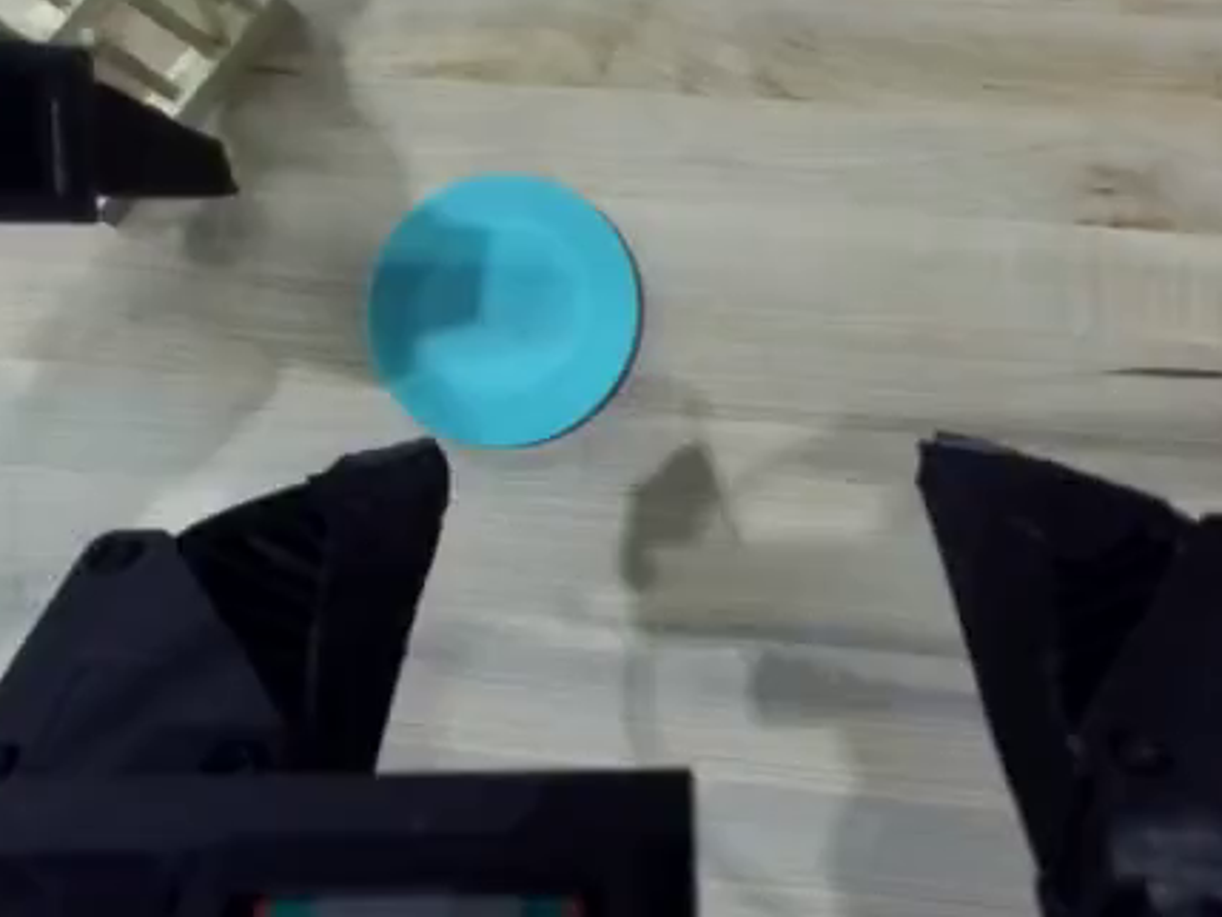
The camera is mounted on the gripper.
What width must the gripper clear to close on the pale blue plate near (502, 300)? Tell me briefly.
Something like 114 mm.
